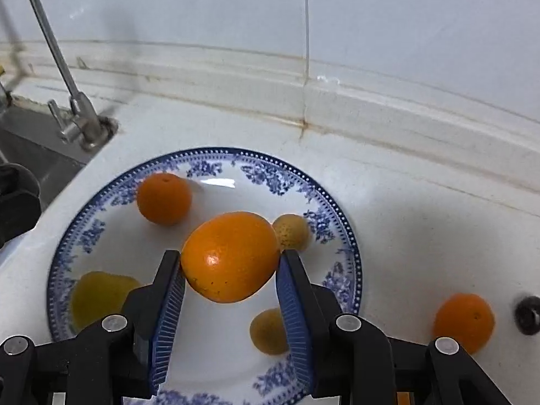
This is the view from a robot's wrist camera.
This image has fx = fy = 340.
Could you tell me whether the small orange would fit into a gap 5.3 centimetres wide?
yes
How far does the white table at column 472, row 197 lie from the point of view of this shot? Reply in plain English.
About 23 centimetres from the camera.
